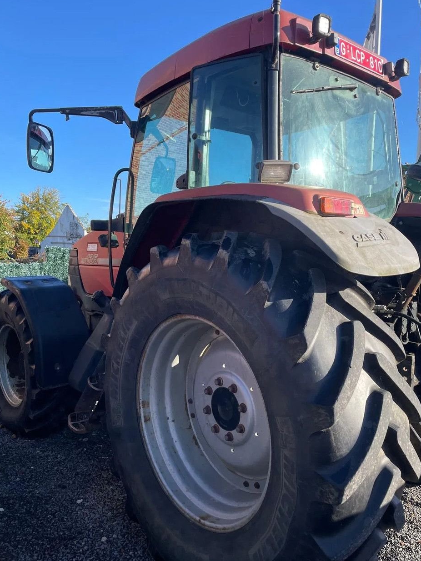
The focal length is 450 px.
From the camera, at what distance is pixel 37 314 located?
10.4 feet

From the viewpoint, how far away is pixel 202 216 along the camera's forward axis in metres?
2.21

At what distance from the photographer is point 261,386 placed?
147cm

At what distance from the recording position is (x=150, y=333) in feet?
6.59

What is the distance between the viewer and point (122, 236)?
3.26 meters

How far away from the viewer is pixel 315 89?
2163mm

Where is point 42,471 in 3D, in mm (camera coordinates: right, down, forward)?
(-1050, 1198, 2833)

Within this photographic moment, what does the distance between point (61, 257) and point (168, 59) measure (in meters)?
8.29

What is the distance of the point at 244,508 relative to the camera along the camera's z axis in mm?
1809

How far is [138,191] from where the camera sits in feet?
9.91

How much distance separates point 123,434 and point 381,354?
4.11ft

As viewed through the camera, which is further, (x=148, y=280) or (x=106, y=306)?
(x=106, y=306)

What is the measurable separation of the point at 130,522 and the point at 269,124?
2031 millimetres

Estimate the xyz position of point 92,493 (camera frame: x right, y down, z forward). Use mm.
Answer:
(-664, 1199, 2542)

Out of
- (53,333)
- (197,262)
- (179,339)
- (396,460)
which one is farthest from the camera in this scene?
(53,333)

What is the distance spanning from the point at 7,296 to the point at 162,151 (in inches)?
66.3

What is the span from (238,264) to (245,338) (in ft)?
0.88

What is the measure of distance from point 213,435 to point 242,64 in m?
1.74

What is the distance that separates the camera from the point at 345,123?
2.39 m

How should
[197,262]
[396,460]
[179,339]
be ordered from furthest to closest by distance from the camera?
[179,339] > [197,262] > [396,460]

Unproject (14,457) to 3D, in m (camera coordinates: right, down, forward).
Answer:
(-1.32, 1.19, 3.05)

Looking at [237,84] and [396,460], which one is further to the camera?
[237,84]

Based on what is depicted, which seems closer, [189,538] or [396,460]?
[396,460]
